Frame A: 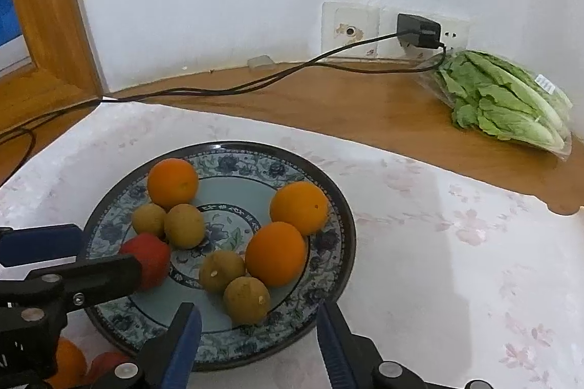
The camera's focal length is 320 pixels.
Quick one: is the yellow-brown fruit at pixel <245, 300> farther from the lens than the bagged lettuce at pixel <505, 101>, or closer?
Closer.
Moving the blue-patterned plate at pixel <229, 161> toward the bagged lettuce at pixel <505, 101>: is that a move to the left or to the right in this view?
Right.
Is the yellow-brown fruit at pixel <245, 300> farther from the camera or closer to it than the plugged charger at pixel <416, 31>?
Closer.
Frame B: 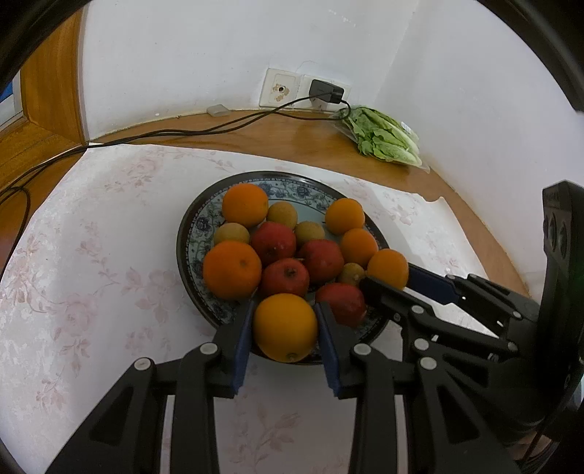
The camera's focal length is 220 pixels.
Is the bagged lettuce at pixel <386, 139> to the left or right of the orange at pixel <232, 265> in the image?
Right.
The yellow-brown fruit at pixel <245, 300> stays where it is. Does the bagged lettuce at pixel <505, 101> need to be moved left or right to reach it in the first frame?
Left.
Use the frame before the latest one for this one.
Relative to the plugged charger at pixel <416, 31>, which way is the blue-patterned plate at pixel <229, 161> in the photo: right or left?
Left.
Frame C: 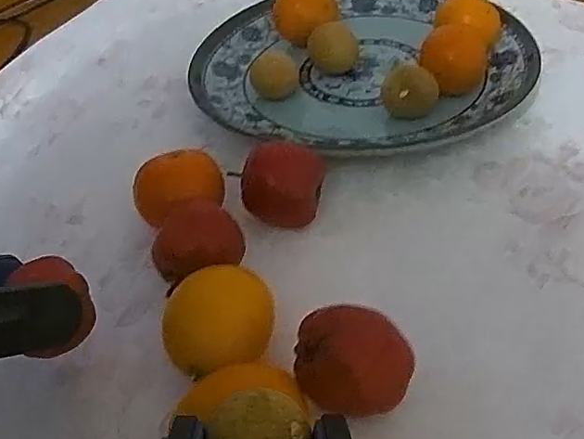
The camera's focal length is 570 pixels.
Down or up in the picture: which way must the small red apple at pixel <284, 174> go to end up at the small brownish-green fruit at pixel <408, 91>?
Up.
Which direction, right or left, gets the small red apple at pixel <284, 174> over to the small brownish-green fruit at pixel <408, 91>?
Right.
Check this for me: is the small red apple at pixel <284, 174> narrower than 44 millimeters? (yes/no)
Yes.
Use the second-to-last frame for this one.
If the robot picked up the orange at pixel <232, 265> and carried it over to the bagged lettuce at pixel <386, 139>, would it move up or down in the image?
Up.
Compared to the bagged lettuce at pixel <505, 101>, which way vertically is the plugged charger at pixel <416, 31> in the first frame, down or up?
Up.
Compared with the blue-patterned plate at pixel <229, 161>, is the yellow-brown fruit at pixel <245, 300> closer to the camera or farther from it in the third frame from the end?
Closer.
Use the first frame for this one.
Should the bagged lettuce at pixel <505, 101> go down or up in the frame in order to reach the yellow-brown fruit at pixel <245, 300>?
Down.
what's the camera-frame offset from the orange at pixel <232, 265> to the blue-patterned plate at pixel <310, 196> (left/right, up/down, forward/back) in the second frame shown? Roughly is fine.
Right by 56 millimeters, up by 62 millimeters and forward by 101 millimeters.
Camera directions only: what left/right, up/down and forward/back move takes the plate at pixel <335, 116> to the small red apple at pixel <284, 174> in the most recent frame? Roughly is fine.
Left by 26 millimeters, down by 38 millimeters and back by 50 millimeters.
